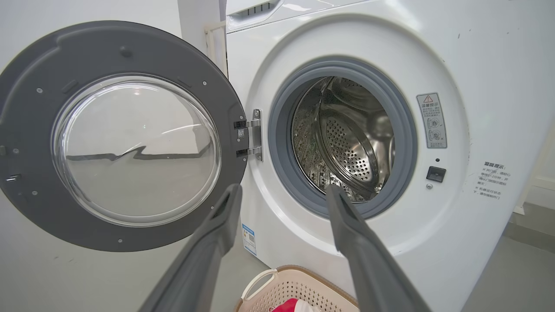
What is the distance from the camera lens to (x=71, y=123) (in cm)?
36.5

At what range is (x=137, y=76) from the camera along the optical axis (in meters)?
0.402

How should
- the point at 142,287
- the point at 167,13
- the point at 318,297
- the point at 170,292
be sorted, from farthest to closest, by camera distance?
the point at 167,13
the point at 142,287
the point at 318,297
the point at 170,292

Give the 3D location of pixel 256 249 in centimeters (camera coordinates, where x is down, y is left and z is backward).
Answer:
(27.5, 6.9, -76.7)

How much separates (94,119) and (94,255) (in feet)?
2.382

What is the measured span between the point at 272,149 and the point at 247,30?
294 mm

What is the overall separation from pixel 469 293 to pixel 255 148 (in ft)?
1.756

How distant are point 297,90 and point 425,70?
25.9 centimetres

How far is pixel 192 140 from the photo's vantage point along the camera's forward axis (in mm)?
482

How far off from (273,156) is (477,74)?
43.4 centimetres

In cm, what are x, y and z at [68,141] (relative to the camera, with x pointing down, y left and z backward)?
(-5.8, 37.2, -37.0)

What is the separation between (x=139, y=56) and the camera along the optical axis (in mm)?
395

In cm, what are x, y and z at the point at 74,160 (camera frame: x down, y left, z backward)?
(-2.3, 37.1, -38.2)

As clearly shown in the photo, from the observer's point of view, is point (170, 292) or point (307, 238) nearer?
point (170, 292)

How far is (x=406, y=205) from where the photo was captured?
385 millimetres

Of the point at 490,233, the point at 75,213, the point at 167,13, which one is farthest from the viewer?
the point at 167,13

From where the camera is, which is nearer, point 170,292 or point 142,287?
point 170,292

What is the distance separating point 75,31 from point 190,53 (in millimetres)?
187

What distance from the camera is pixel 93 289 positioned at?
681mm

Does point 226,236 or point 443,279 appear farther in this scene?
point 443,279

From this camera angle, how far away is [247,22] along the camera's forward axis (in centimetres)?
49.8

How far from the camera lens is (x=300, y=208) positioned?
22.68 inches

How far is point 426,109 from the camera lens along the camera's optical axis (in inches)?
12.71
